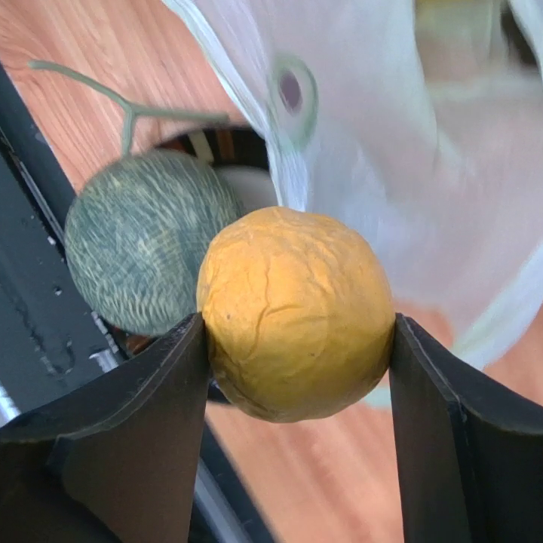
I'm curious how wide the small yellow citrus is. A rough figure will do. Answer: About 0.05 meters
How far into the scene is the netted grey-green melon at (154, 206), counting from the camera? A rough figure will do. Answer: About 0.27 meters
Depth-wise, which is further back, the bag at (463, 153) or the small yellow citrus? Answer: The bag
